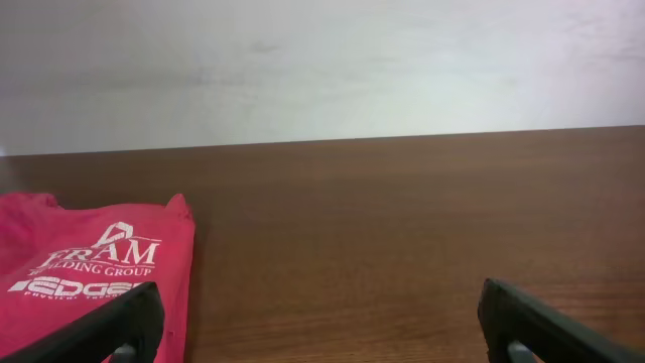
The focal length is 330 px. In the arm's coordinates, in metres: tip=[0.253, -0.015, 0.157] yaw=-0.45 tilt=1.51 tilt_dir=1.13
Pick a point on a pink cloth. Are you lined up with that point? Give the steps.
Pink cloth: at (79, 255)
Spot straight below the gripper: below the image
Offset right in the image ≈ -0.227 m
Offset up in the image ≈ 0.158 m
Image right, in the arm's axes = (cos(yaw), sin(yaw)) = (cos(-0.45), sin(-0.45)) = (0.900, -0.435)
Image up, in the arm's axes = (-sin(yaw), cos(yaw)) = (0.435, 0.900)
Move = offset right * image right + offset up * image up = -0.227 * (0.900, -0.435) + 0.158 * (0.435, 0.900) = (-0.136, 0.241) m
Goal = tip + move = (0.253, -0.015) + (-0.136, 0.241) = (0.117, 0.226) m
Length of the move = sqrt((-0.136)^2 + 0.241^2) = 0.277 m
Lined up (within 0.02 m)? 0.277 >= 0.02, so no
